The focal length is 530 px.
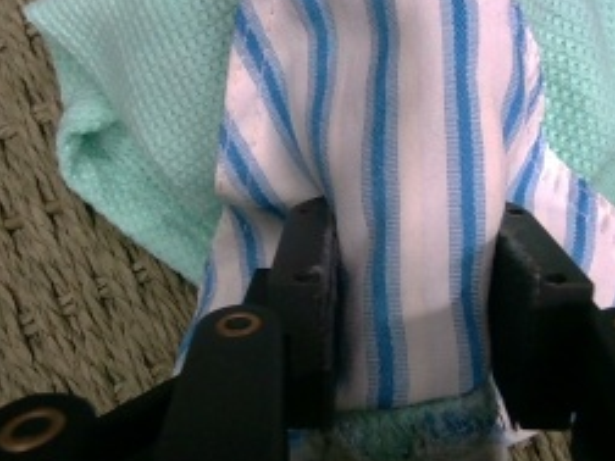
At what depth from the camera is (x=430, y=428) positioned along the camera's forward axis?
81 millimetres

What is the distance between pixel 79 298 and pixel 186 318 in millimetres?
29

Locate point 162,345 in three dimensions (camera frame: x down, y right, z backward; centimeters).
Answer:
(3.0, -3.7, -14.4)

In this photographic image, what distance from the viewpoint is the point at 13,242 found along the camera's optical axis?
149 mm

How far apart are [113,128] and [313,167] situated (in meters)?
0.052

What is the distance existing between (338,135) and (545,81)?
1.77 inches

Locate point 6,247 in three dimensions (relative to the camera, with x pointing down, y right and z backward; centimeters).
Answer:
(0.4, -7.9, -14.8)

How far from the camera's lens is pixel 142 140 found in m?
0.108

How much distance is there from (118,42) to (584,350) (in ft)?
0.328

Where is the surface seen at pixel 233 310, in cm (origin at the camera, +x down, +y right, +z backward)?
(1.1, -1.0, -7.4)

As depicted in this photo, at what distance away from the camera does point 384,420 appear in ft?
0.270

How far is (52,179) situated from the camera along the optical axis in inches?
5.89

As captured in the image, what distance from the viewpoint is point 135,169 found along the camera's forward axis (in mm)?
123

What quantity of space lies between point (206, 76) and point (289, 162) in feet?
0.079

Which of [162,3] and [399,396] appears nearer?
[399,396]

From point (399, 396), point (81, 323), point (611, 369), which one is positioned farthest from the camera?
point (81, 323)

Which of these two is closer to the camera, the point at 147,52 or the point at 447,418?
the point at 447,418

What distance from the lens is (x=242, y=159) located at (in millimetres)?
98

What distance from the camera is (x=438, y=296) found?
0.267 ft

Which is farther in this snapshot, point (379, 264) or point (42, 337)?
point (42, 337)

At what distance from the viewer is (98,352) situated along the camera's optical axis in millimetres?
144

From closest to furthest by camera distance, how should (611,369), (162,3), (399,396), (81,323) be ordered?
(611,369) < (399,396) < (162,3) < (81,323)

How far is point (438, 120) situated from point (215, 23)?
4.8cm
